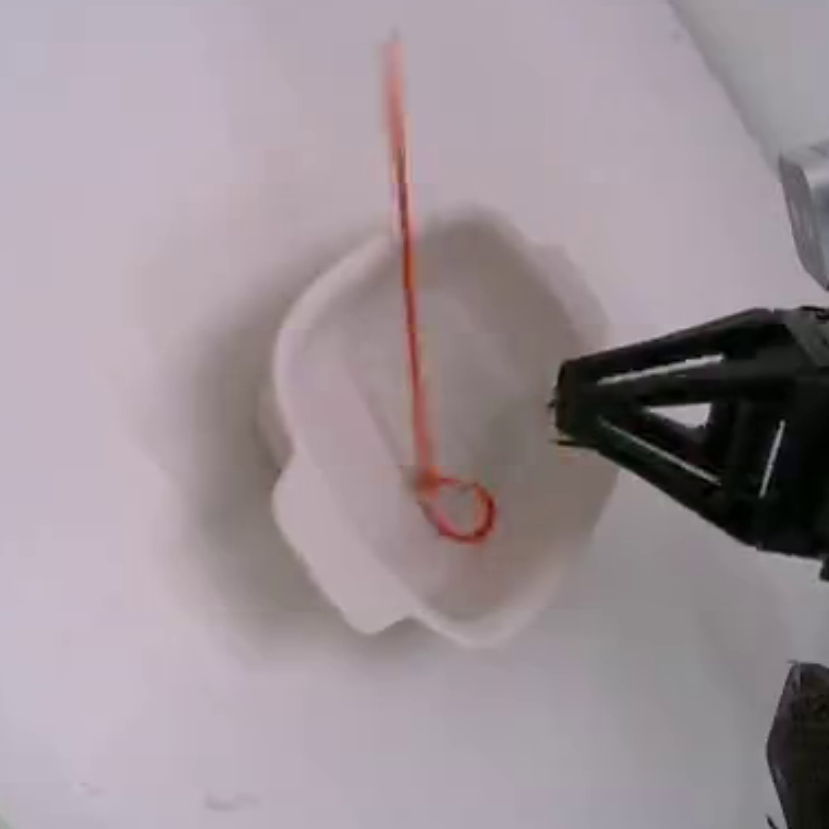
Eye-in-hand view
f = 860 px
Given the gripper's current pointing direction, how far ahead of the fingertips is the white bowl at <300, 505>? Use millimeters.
155 millimeters
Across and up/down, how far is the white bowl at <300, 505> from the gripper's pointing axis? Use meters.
Left: 0.016 meters and down: 0.073 meters
